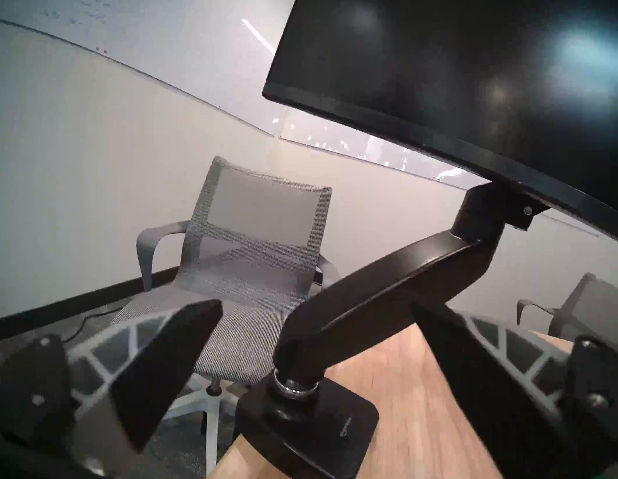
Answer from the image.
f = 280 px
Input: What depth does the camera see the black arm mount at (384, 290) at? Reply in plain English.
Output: Depth: 0.207 meters.
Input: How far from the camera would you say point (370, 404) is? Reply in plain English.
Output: Roughly 0.250 meters.
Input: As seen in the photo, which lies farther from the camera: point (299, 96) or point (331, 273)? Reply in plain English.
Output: The farther one is point (331, 273).
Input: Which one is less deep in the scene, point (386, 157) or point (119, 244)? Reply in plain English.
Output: Point (119, 244) is in front.
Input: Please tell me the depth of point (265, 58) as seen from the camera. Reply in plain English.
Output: 2.074 meters from the camera.
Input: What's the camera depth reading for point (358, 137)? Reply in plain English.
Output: Point (358, 137) sits about 2.390 meters away.
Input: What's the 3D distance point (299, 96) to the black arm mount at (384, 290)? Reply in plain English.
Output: Straight line: 0.162 meters.
